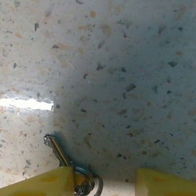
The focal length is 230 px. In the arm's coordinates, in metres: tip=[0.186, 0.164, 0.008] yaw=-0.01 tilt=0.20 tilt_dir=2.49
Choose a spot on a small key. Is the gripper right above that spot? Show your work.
Small key: at (59, 152)
Going straight down, the gripper lands at: (104, 175)
Gap right in the image ≈ -0.018 m
Gap up in the image ≈ 0.012 m
Image right, in the arm's axes = (cos(yaw), sin(yaw)) = (cos(-0.01), sin(-0.01)) = (1.000, -0.010)
Image up, in the arm's axes = (-sin(yaw), cos(yaw)) = (0.010, 1.000)
Move = gap right · image right + gap up · image up = -0.018 · (1.000, -0.010) + 0.012 · (0.010, 1.000) = (-0.018, 0.012) m
New position = tip + move = (0.186, 0.164) + (-0.018, 0.012) = (0.168, 0.176) m
Length of the move = √((-0.018)² + 0.012²) = 0.022 m
Lined up (within 0.02 m)? 0.022 ≥ 0.02, so no
